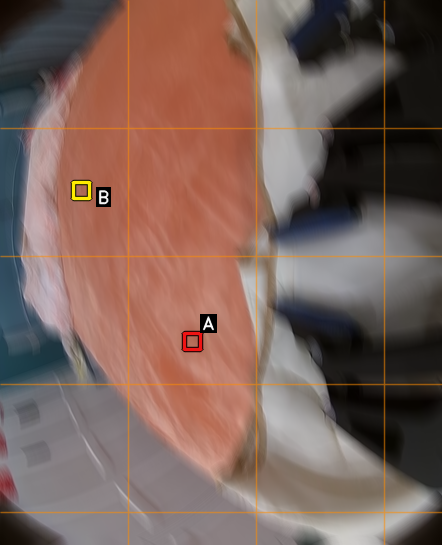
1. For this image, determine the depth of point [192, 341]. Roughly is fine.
About 203 mm.
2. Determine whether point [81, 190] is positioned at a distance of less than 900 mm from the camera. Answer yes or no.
yes
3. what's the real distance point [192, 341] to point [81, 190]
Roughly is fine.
About 447 mm apart.
